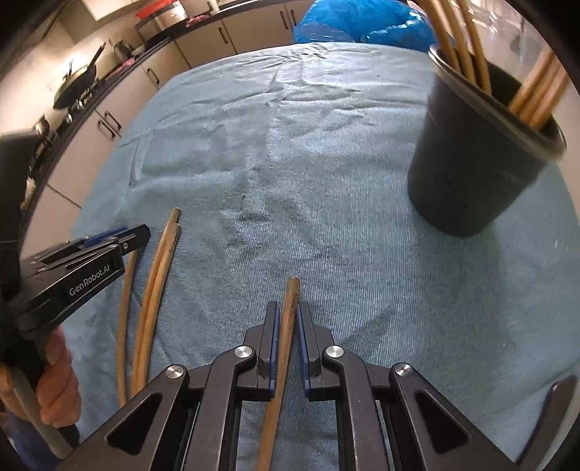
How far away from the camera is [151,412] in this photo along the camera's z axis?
1.81 inches

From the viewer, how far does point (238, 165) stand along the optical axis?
18.0 cm

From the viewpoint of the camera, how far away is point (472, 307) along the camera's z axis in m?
0.103

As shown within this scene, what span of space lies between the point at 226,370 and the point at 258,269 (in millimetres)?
83

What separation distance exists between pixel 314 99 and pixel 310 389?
24.6 cm

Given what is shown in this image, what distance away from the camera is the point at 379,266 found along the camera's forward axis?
127 millimetres

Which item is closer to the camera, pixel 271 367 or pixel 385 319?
pixel 271 367

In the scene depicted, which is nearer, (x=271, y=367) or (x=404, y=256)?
(x=271, y=367)

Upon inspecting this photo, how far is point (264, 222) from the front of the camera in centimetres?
15.4

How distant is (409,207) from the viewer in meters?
0.135

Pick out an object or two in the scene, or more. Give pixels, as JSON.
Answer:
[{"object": "dark round holder", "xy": [471, 174]}]

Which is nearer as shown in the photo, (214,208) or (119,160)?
(214,208)

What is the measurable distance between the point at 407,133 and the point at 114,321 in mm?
320

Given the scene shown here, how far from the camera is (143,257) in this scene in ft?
0.558

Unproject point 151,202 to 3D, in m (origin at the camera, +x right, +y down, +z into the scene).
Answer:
(-0.136, -0.049, 0.192)

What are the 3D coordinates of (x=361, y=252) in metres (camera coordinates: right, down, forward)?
(0.047, 0.001, 0.133)

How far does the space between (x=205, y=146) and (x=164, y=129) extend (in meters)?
0.113

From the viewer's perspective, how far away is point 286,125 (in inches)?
7.31
